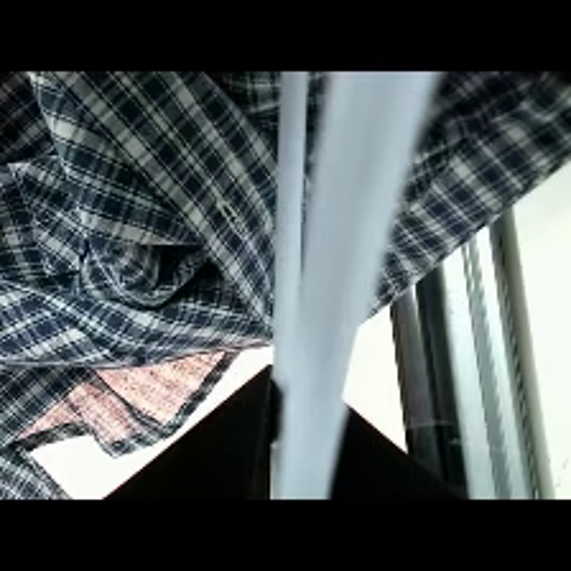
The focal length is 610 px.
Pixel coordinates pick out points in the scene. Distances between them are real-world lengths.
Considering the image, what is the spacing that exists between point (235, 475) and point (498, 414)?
0.286 m

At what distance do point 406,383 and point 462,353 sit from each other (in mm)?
36

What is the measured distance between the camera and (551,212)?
1.119 ft

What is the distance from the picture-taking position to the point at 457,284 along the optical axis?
1.122 ft

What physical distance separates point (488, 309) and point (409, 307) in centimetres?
4.4

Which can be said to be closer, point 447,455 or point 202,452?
point 202,452

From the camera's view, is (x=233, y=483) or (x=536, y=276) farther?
(x=536, y=276)

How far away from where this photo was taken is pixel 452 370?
0.345m

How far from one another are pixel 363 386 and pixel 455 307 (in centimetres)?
6.8

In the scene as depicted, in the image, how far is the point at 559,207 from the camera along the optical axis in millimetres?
342

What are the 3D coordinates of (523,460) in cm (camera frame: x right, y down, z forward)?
(14.5, 9.3, 34.5)

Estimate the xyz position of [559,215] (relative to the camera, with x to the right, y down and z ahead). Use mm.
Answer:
(164, -45, 342)

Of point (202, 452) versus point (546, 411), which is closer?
point (202, 452)

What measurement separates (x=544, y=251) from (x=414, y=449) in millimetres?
132

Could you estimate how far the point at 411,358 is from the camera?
1.127 ft

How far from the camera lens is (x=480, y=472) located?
13.64 inches

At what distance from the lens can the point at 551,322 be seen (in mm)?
340

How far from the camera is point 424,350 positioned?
0.344m

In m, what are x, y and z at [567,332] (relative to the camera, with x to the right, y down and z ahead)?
(0.167, 0.021, 0.340)

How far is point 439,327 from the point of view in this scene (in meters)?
0.343

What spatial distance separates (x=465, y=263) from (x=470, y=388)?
0.071 metres
